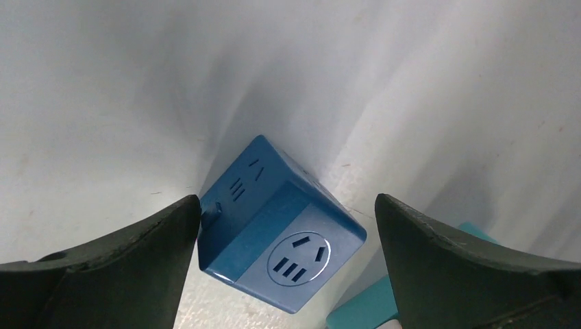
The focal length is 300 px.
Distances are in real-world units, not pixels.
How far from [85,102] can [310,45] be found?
0.116 metres

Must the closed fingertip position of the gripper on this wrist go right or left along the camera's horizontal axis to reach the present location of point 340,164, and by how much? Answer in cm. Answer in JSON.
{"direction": "right", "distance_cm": 3.5}

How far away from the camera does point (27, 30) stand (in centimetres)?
12.2

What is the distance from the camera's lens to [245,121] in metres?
0.165

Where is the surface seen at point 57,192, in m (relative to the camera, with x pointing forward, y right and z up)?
(0.148, -0.119, -0.014)

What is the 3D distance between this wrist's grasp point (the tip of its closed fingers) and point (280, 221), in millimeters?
34

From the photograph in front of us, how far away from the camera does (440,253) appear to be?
3.33 inches

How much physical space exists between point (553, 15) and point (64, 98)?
308 mm

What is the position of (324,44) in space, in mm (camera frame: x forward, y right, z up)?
(163, 18, 67)

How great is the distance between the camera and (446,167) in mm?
231

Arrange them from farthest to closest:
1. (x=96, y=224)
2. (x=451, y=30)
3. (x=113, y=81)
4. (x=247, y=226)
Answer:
(x=451, y=30) → (x=96, y=224) → (x=113, y=81) → (x=247, y=226)

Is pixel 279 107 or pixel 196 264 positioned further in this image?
pixel 196 264

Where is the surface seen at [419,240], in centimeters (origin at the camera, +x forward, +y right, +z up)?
(9.8, 4.2, -2.5)

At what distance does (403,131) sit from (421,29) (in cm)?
6.5

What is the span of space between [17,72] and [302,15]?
13.2 centimetres

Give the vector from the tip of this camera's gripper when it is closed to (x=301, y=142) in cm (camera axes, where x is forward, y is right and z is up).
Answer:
(3.2, 0.8, 3.2)

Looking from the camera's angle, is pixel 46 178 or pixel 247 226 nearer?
pixel 247 226

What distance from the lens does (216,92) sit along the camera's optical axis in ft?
0.507

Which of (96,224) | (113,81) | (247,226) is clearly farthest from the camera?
(96,224)

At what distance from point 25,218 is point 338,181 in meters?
0.176

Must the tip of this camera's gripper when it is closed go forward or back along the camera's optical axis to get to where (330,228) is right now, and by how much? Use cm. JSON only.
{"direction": "back", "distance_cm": 2.6}

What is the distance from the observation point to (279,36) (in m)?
0.154

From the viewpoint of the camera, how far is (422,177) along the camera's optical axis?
0.226 m

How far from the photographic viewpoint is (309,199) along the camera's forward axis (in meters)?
0.116

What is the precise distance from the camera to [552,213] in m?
0.307

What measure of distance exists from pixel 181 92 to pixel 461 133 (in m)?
0.199

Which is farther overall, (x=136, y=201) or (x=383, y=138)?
(x=383, y=138)
